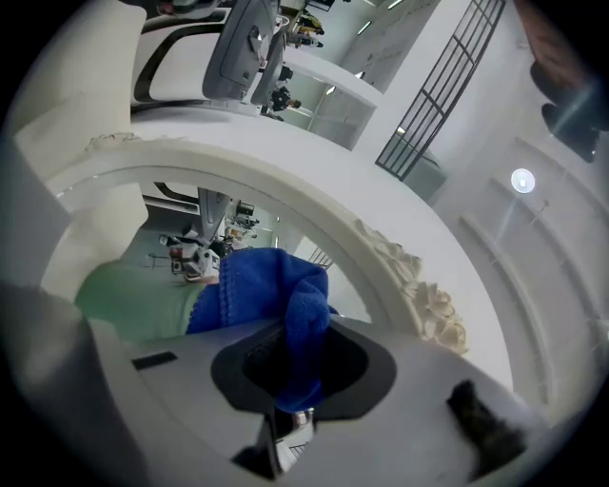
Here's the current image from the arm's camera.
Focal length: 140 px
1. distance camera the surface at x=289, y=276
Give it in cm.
The camera is separated from the surface at x=289, y=276 by 11.2cm.
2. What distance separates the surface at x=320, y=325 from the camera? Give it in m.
The estimated depth of the surface at x=320, y=325 from the camera is 0.083m.
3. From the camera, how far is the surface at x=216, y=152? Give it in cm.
Along the camera's viewing axis, the surface at x=216, y=152 is 18.6cm out.
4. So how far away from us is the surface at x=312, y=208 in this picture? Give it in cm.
Measured from the camera, the surface at x=312, y=208 is 20.3cm away.
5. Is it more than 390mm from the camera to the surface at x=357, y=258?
no
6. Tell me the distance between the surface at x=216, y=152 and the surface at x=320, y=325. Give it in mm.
The distance from the surface at x=216, y=152 to the surface at x=320, y=325 is 269mm.
